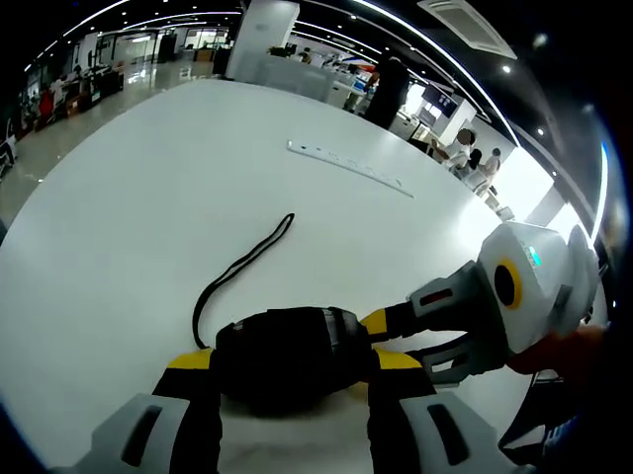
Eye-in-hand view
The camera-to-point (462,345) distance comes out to 11 centimeters.
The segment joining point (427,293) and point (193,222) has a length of 23 centimeters.
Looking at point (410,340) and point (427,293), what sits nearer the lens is point (427,293).
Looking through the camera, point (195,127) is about 30 centimeters away.
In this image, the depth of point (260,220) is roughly 22 centimeters.
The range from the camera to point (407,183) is 41 centimeters.
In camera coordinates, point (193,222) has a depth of 20 centimeters.
